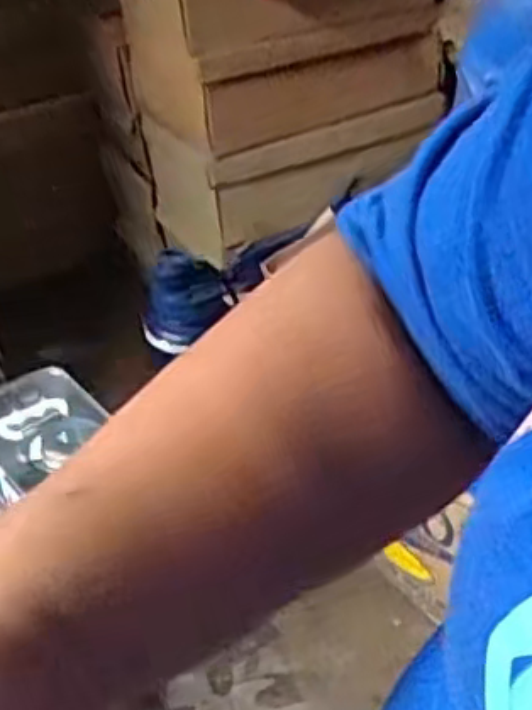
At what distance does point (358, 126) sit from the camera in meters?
1.152

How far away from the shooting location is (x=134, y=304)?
5.057ft

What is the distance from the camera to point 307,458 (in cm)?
30.9

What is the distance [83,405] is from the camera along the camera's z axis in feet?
2.937

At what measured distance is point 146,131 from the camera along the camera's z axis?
4.008ft

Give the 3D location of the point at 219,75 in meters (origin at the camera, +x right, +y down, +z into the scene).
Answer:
(-0.045, -0.288, 1.070)

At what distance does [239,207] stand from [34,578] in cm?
91.2

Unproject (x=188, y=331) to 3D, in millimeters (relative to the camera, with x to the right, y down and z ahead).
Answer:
(-74, -21, 971)

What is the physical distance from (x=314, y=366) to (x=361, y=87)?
882 millimetres

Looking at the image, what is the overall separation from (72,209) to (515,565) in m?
1.247

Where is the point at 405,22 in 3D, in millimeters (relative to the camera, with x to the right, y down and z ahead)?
(162, -373, 1143)

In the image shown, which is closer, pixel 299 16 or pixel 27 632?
pixel 27 632

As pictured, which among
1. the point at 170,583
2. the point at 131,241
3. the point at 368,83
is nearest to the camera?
the point at 170,583

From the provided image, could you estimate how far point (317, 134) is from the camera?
3.727 ft

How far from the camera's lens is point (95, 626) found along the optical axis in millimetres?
243

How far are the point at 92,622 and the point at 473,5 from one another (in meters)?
1.005

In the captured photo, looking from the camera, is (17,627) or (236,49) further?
(236,49)

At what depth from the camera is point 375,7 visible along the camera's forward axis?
1.110 m

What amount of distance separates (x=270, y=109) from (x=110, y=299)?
0.529m

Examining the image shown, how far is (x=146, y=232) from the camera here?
1424 mm

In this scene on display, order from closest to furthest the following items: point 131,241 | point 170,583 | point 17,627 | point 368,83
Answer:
1. point 17,627
2. point 170,583
3. point 368,83
4. point 131,241

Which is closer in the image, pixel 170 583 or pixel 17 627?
pixel 17 627

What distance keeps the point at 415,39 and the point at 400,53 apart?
2.7 centimetres
